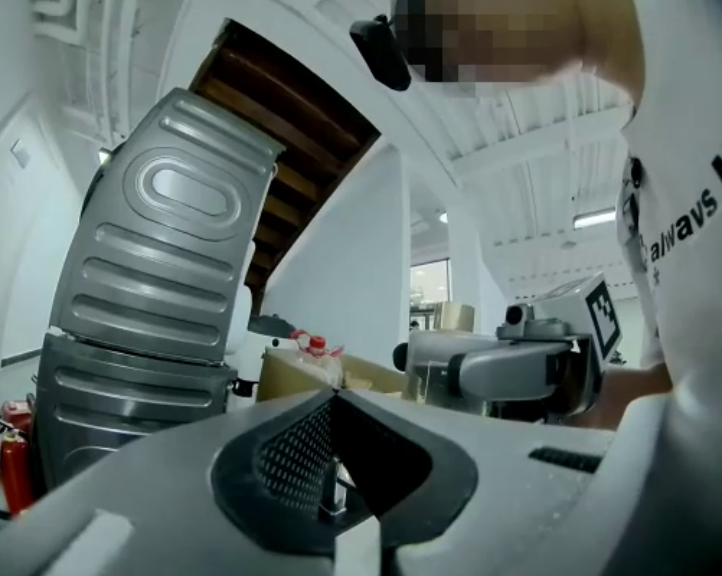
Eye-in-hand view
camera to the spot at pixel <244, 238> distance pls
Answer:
22.8 in.
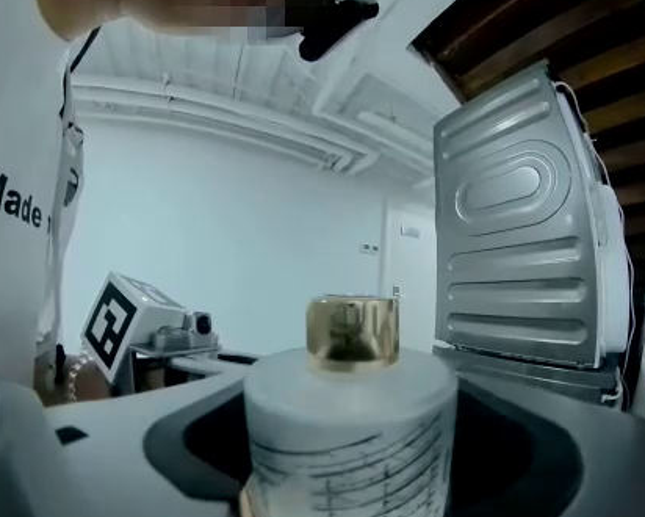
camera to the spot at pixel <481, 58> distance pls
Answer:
35.4 in.
